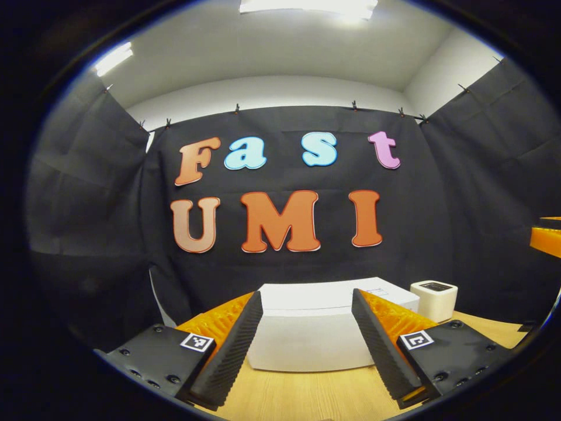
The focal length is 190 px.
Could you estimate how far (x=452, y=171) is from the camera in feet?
2.50

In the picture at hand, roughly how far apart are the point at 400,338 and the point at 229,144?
115.9 cm

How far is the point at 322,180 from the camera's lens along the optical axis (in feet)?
2.96

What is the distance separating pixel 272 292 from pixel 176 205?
759 millimetres

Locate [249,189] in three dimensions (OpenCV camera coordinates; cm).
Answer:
(-15.8, -11.7, 92.1)

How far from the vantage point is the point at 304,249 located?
2.751ft

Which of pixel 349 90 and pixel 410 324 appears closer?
pixel 410 324

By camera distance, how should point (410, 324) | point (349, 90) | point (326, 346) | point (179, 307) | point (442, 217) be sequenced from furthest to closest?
point (349, 90), point (179, 307), point (442, 217), point (326, 346), point (410, 324)

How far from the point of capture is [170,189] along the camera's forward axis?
954 mm

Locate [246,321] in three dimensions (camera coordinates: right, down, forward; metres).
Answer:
(-0.027, 0.090, 0.111)

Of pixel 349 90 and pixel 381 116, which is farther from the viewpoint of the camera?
pixel 349 90

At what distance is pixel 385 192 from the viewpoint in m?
0.86

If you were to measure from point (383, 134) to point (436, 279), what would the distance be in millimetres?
1004

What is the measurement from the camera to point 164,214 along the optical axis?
37.73 inches

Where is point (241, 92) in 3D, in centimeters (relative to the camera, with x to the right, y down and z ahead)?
(-58.5, -178.8, 200.1)

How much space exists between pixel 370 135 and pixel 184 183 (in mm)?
1143

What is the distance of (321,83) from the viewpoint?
5.954 ft

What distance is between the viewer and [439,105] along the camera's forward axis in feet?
3.68

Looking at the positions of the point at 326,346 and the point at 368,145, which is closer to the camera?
the point at 326,346

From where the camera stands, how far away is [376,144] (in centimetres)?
95.0

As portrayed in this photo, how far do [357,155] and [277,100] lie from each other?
166.4cm

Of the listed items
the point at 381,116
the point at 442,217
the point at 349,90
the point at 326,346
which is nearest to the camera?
the point at 326,346

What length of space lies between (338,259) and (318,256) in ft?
0.32
